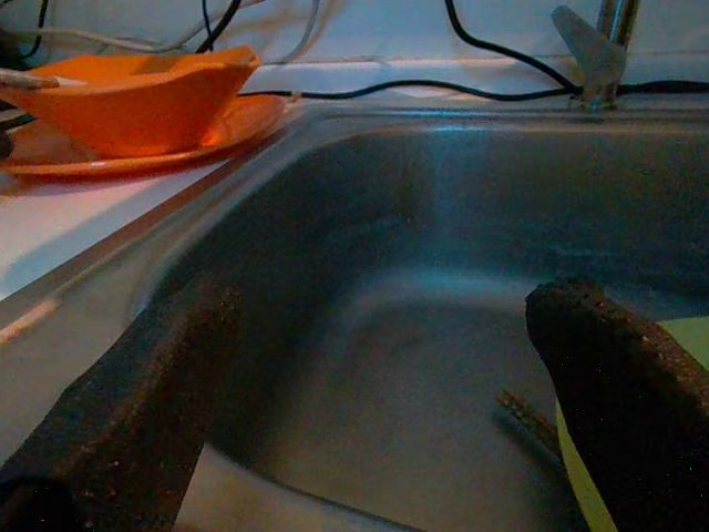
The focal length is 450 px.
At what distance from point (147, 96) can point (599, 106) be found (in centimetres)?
35.5

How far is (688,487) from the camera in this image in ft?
0.200

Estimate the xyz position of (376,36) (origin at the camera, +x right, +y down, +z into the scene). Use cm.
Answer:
(2.2, -23.0, 45.6)

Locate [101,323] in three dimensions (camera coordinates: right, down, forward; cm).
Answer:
(-8.9, 2.2, 15.5)

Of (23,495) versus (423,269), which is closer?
(23,495)

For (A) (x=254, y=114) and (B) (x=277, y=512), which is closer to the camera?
(B) (x=277, y=512)

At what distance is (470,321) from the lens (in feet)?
1.341

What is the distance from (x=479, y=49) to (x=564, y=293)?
40.6cm

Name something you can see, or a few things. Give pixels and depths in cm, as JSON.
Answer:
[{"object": "faucet", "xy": [593, 50], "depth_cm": 34.6}]

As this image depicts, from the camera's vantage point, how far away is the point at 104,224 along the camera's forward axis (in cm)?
23.3

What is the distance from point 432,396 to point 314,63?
1.186 ft

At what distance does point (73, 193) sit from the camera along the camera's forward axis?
0.279 metres

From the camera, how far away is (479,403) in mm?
334

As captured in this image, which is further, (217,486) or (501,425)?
(501,425)

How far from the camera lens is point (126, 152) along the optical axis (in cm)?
30.9

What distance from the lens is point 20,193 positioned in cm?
28.4

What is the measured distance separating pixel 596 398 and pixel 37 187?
0.336 m

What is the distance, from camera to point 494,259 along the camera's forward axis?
0.423 metres
